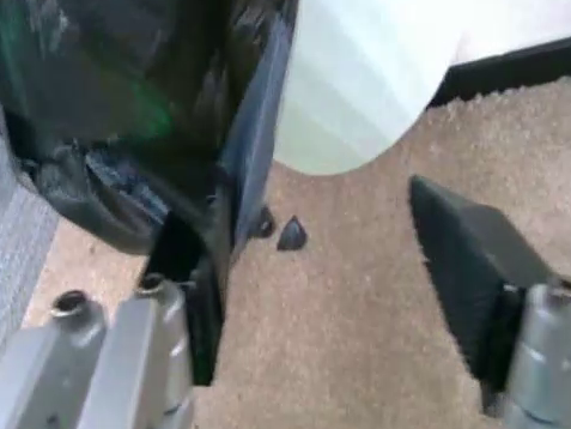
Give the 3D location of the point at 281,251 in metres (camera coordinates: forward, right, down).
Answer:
(0.585, -0.005, 0.040)

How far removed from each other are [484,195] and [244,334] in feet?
1.162

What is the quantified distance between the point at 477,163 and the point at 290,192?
277 mm

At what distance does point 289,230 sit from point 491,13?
0.357m

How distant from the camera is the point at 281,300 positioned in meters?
0.549

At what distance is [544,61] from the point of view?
0.548m

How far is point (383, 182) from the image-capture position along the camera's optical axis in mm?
576

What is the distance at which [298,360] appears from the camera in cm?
50.2

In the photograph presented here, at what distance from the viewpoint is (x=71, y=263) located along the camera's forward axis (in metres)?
0.742

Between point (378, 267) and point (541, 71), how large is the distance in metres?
0.326

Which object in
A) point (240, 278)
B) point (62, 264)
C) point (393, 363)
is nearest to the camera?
point (393, 363)

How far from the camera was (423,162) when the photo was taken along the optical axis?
0.579 meters

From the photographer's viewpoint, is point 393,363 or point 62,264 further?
point 62,264

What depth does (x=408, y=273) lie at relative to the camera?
501 mm

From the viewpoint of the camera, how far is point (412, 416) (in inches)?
16.88

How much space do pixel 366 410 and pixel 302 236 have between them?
208mm

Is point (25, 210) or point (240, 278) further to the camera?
point (25, 210)

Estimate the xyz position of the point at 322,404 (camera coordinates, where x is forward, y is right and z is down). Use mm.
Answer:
(467, 44, 169)

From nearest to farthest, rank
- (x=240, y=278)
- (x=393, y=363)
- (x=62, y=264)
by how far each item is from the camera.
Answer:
(x=393, y=363), (x=240, y=278), (x=62, y=264)

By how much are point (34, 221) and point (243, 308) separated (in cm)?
58.2

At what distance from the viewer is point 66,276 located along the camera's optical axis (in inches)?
28.74

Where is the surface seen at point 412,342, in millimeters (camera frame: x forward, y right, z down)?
(463, 150, 112)
